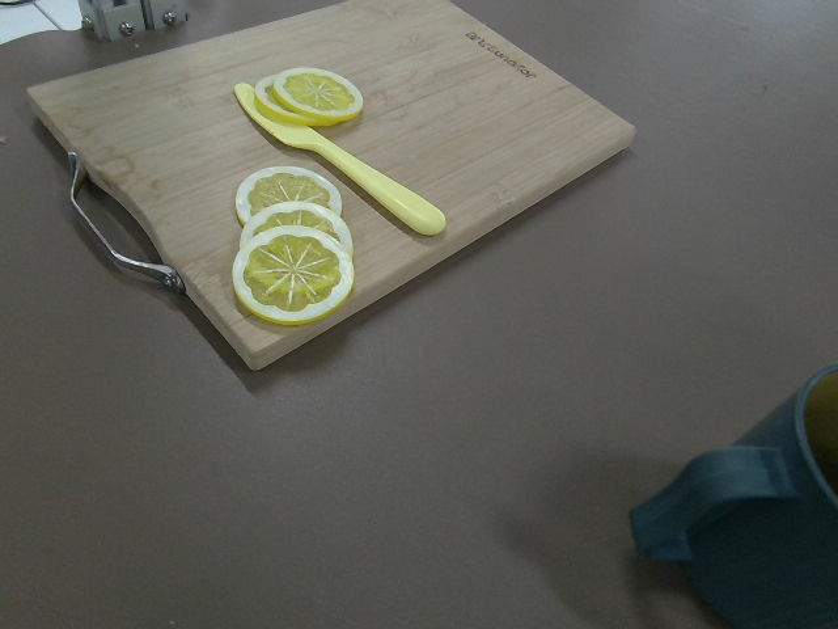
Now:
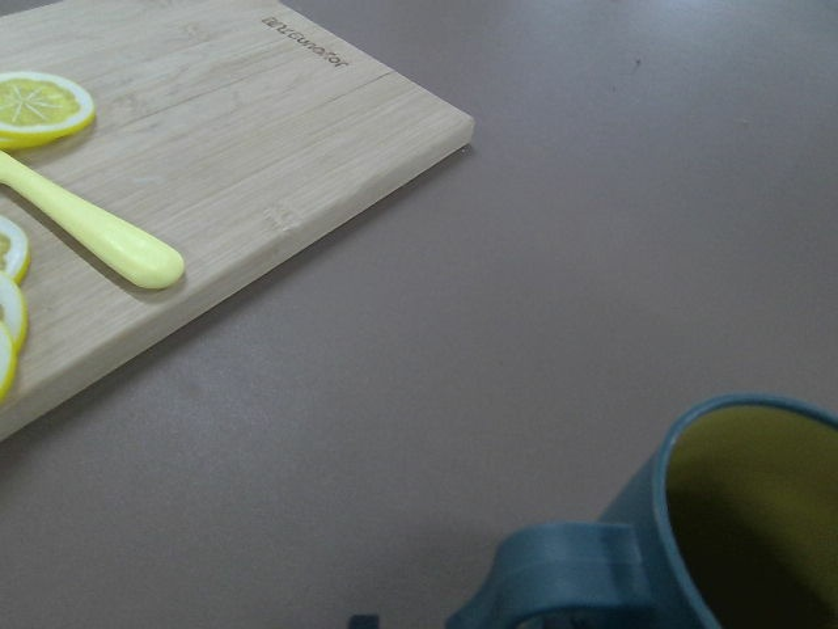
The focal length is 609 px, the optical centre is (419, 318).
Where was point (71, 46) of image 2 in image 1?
[332, 48]
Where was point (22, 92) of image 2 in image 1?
[314, 84]
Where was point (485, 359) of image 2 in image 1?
[648, 311]
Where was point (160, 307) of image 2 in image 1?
[431, 248]
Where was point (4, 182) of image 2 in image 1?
[315, 150]
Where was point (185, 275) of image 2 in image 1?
[445, 228]
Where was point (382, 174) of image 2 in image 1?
[570, 167]
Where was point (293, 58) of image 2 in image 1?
[493, 68]
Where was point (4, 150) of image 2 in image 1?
[310, 126]
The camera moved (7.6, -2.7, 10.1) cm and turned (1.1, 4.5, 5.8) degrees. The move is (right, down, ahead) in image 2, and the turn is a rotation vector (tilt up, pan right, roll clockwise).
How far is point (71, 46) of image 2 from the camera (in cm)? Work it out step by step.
Same point in image 1: (332, 48)
Lens distortion: small
Corrected for the turn = (332, 48) rotated by (-1.1, -4.5, -5.8) degrees = (257, 70)
Disparity in x = 257 - 71 = 186 px
Pixels from centre = 257 - 419 = -162 px
Depth = (focal length * move right - pixels from centre * move ahead) / disparity = (609 * 7.6 - (-162) * 10.1) / 186 = (4628.4 - (-1636.2)) / 186 = 6264.6 / 186 = 33.7 cm
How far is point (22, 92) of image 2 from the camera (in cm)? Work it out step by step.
Same point in image 1: (314, 84)
Lens distortion: small
Corrected for the turn = (314, 84) rotated by (-1.1, -4.5, -5.8) degrees = (242, 108)
Disparity in x = 242 - 22 = 220 px
Pixels from centre = 242 - 419 = -177 px
Depth = (focal length * move right - pixels from centre * move ahead) / disparity = (609 * 7.6 - (-177) * 10.1) / 220 = (4628.4 - (-1787.7)) / 220 = 6416.1 / 220 = 29.2 cm
